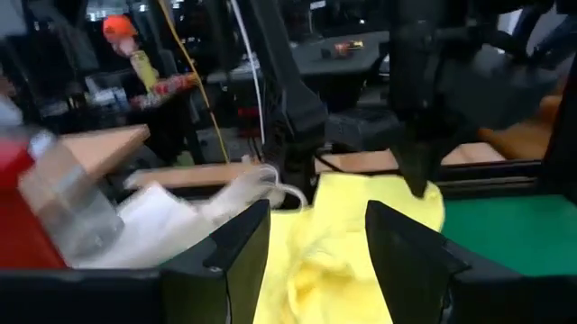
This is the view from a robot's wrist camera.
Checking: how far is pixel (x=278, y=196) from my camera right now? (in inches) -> 17.3 in
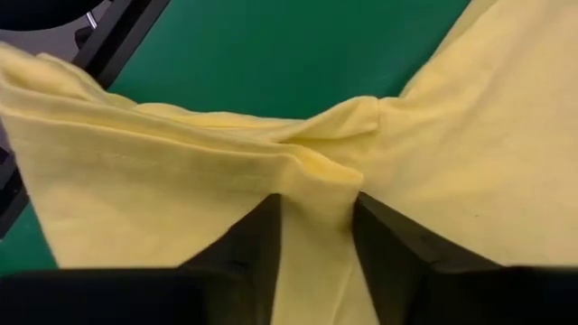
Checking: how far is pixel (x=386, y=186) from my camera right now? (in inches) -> 4.4 in
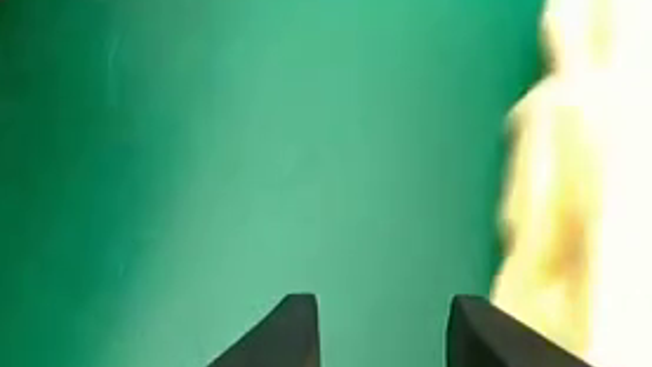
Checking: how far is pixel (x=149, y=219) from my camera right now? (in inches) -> 8.4 in
